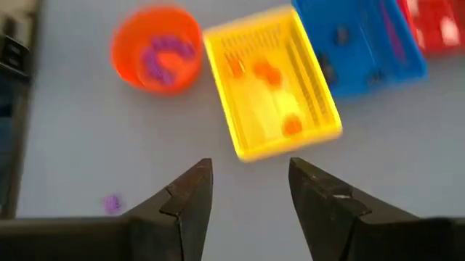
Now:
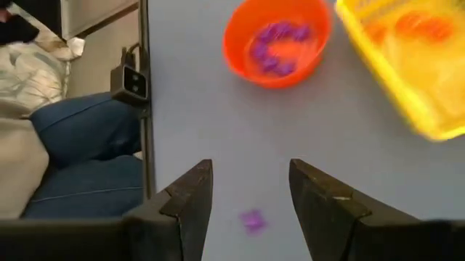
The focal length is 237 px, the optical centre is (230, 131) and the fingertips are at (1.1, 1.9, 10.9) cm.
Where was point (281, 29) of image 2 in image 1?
[171, 41]
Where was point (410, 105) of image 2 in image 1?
[232, 132]
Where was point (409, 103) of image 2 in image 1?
[231, 130]
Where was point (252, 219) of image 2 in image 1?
[113, 203]
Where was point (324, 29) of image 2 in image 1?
[198, 53]
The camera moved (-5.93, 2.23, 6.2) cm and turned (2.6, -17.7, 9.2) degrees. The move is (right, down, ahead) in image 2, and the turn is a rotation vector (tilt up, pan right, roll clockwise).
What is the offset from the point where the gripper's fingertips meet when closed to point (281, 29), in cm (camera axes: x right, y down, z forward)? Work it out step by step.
Match in image 1: (171, 41)
Lens distortion: small
Corrected for the turn = (171, 41) rotated by (-2.6, 17.7, -9.2) degrees = (233, 60)
Parallax in x = 233 - 281 = -48 px
Pixels from centre = 233 - 230 = 3 px
Depth = (focal length * move right - pixels from centre * move ahead) / parallax = (237 * (-5.93) - 3 * 6.2) / (-48) = (-1405.41 - 18.6) / (-48) = -1424.01 / (-48) = 29.7 cm
Right of the camera = (x - centre x) * depth / focal length = (281 - 230) * 29.7 / 237 = 6.4 cm
Down from the camera = (y - centre y) * depth / focal length = (29 - 131) * 29.7 / 237 = -12.8 cm
From the fingertips = (right, down, depth) - fingertips = (6.4, -12.8, 29.7) - (1.1, 1.9, 10.9) = (5.3, -14.7, 18.8) cm
Between the fingers? no
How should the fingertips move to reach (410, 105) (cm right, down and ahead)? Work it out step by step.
Match in image 1: (232, 132)
Lens distortion: small
Corrected for the turn = (232, 132) rotated by (-2.6, 17.7, -9.2) degrees = (309, 137)
Parallax in x = 309 - 410 = -101 px
Pixels from centre = 309 - 230 = 79 px
Depth = (focal length * move right - pixels from centre * move ahead) / parallax = (237 * (-5.93) - 79 * 6.2) / (-101) = (-1405.41 - 489.8) / (-101) = -1895.21 / (-101) = 18.8 cm
Right of the camera = (x - centre x) * depth / focal length = (410 - 230) * 18.8 / 237 = 14.3 cm
Down from the camera = (y - centre y) * depth / focal length = (105 - 131) * 18.8 / 237 = -2.1 cm
From the fingertips = (right, down, depth) - fingertips = (14.3, -2.1, 18.8) - (1.1, 1.9, 10.9) = (13.2, -4.0, 7.9) cm
Between the fingers? no
